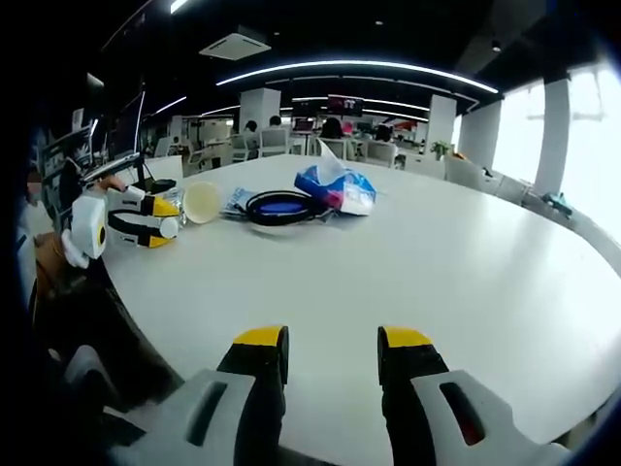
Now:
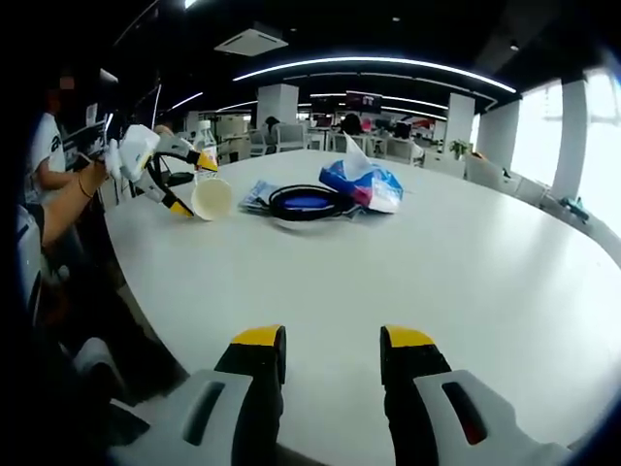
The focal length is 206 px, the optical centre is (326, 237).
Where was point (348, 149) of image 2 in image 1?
[323, 154]
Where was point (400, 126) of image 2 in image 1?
[381, 129]
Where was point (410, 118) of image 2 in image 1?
[392, 121]
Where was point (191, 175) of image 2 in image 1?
[174, 182]
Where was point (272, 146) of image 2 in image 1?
[254, 150]
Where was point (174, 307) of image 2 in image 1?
[159, 310]
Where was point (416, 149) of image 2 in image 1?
[397, 152]
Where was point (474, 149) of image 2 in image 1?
[456, 150]
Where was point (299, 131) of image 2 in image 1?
[281, 135]
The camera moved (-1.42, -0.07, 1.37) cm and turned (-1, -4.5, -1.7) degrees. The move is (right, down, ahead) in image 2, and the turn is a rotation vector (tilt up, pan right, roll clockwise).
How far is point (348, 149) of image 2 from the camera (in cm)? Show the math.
Same point in image 1: (323, 154)
Lens distortion: too large to triangulate
Depth ≈ 35.8 cm
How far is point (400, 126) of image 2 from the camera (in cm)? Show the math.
Same point in image 1: (381, 129)
Lens distortion: too large to triangulate
Depth ≈ 253.3 cm
